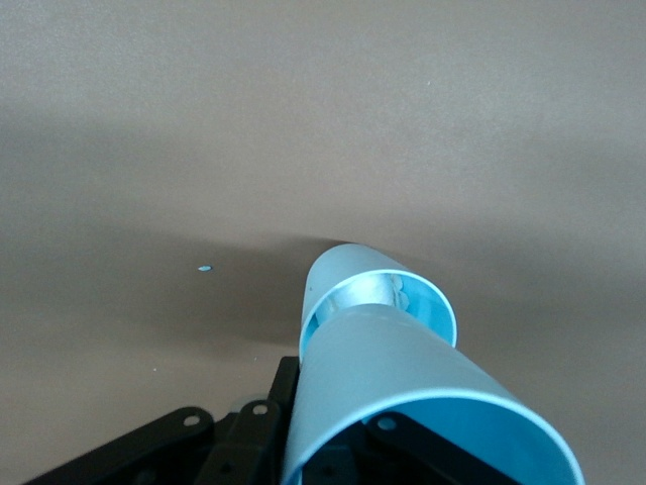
Operator: Which one's nearer, the spot at pixel (342,402) or the spot at pixel (436,173)?
[1] the spot at pixel (436,173) [2] the spot at pixel (342,402)
Robot: [2]
Operator: Between the cup at (423,394) and the spot at pixel (228,232), which is further from where the shot was taken?
[1] the cup at (423,394) [2] the spot at pixel (228,232)
Robot: [2]
Operator: Tell me the distance from the camera to the spot at pixel (394,39).
[1] 12.5 inches [2] 8.8 inches
Robot: [2]
